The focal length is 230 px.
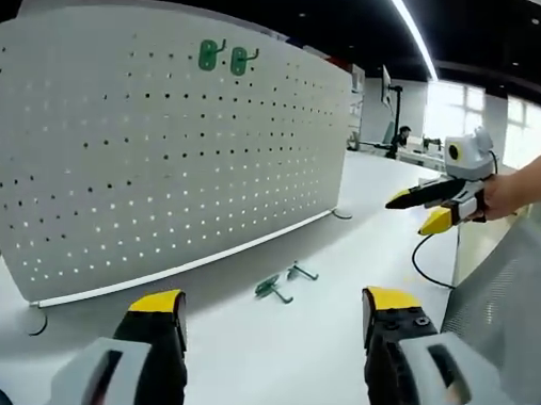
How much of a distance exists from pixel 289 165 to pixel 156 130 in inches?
10.12

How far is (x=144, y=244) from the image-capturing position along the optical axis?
0.27 metres

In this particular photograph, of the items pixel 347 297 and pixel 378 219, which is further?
pixel 378 219

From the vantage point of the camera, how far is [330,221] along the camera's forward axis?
550 millimetres

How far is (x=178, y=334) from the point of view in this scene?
79 mm

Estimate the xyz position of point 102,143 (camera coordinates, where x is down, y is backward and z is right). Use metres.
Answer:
(-0.063, -0.197, -0.190)

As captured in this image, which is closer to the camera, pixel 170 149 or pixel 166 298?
pixel 166 298

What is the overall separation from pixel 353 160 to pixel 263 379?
153.2cm

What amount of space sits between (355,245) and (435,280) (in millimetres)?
188

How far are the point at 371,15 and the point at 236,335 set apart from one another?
388.7 centimetres

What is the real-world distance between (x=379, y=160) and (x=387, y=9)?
2.52m

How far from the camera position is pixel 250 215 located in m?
0.40

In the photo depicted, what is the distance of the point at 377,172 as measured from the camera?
1.18m

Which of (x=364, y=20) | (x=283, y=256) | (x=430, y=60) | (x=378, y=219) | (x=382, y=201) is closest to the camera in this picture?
(x=283, y=256)

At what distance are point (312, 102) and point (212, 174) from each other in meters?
0.25

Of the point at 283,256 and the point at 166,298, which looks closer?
the point at 166,298

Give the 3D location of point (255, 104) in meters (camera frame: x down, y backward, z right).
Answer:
(-0.150, -0.325, -0.023)

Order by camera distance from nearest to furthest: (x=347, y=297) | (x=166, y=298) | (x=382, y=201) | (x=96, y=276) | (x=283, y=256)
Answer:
1. (x=166, y=298)
2. (x=96, y=276)
3. (x=347, y=297)
4. (x=283, y=256)
5. (x=382, y=201)

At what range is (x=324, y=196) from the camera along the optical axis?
1.818ft

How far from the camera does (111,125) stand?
0.20 meters

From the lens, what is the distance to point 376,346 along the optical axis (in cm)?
6.4

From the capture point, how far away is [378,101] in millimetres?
4555

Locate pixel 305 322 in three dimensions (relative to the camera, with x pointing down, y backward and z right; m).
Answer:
(0.154, -0.257, 0.044)
